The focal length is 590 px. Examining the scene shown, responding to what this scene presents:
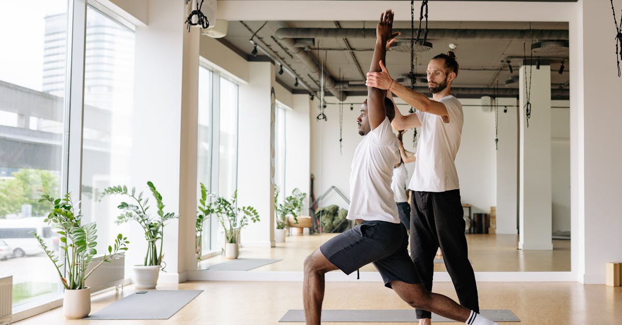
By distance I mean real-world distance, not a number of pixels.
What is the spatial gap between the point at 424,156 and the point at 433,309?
2.80 ft

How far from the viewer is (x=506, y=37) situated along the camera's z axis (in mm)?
8164

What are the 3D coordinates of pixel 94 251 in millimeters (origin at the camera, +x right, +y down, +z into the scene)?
(-1583, 647, 4289)

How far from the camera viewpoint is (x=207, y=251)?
8.59 m

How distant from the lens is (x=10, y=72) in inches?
170

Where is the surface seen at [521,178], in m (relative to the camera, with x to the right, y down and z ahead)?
(3.63, 0.28, 10.12)

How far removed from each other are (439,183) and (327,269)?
0.85m

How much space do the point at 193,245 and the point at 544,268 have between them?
4112 mm

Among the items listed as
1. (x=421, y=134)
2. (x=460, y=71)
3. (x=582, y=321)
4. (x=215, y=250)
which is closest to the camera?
(x=421, y=134)

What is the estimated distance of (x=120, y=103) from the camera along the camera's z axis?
609 cm

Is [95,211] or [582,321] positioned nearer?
[582,321]

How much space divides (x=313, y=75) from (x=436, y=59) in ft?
24.8

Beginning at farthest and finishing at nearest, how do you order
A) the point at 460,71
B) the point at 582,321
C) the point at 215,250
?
the point at 460,71
the point at 215,250
the point at 582,321

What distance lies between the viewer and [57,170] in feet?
16.1

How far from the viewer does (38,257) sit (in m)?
4.59

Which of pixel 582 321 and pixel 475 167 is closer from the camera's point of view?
pixel 582 321

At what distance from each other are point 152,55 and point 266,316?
321 cm

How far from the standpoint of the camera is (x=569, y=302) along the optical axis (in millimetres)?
4969

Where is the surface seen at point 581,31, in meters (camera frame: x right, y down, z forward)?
(2.87, -1.39, 6.25)

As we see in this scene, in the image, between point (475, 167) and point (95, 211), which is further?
point (475, 167)

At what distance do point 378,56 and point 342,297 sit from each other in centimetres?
288

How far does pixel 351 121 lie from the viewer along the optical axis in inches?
491

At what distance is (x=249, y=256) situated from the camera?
8.38m
